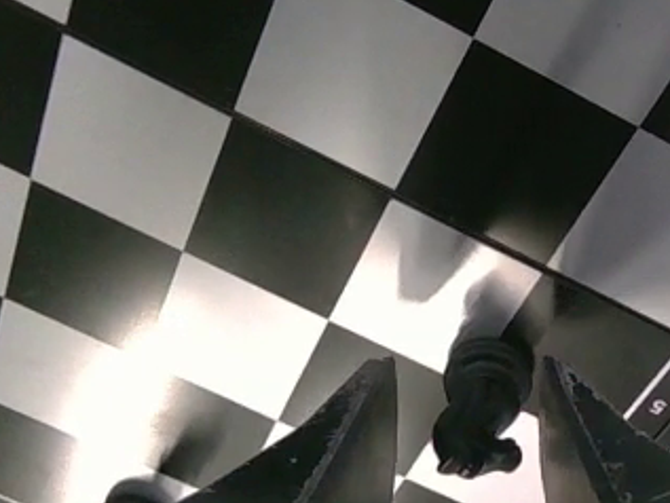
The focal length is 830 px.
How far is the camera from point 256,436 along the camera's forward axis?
19.1cm

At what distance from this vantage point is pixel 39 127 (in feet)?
0.537

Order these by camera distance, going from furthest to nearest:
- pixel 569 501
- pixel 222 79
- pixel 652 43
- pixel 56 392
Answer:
1. pixel 56 392
2. pixel 222 79
3. pixel 652 43
4. pixel 569 501

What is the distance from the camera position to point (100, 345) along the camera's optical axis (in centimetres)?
18.8

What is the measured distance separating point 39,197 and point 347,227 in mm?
61

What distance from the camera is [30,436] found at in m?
0.208

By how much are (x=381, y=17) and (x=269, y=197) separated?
0.133 ft

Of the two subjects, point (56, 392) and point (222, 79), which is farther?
point (56, 392)

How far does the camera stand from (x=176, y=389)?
7.44 inches

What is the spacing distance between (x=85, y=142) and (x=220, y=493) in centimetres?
9.3

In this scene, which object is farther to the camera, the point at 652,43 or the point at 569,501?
the point at 652,43

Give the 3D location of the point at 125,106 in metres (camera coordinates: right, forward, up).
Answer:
(-0.037, 0.157, 0.026)

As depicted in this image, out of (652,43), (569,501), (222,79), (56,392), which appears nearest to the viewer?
(569,501)

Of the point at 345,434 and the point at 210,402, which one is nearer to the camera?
the point at 345,434

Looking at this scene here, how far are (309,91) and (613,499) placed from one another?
9.1 centimetres

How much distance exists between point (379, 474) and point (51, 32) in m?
0.095

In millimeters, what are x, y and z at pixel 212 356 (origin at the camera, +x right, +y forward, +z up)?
(-25, 181, -22)

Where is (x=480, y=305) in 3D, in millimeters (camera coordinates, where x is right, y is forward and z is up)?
(28, 159, -10)

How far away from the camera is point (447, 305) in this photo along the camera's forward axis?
0.161m

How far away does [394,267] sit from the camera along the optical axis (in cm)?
15.9

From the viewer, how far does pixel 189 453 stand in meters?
0.198

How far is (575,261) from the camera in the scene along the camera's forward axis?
14.9 centimetres
